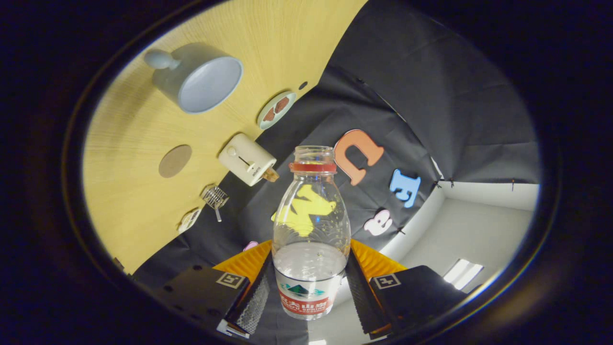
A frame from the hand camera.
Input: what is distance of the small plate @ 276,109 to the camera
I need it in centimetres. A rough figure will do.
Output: 54cm
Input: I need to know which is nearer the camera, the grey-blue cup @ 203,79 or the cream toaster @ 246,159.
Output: the grey-blue cup
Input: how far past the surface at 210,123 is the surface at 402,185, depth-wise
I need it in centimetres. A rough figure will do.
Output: 77cm
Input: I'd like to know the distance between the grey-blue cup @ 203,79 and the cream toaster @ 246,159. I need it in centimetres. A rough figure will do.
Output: 37cm
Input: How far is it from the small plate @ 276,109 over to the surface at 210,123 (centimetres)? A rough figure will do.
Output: 32cm
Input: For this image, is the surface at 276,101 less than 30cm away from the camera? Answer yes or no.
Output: no
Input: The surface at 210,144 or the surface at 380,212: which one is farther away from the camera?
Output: the surface at 380,212
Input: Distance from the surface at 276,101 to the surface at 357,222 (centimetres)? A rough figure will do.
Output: 96cm
